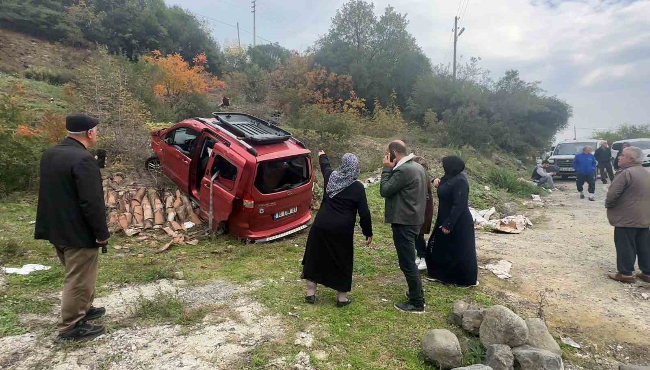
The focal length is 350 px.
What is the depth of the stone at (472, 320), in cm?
341.2
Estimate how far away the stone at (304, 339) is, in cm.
321.3
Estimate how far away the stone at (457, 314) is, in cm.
361.7
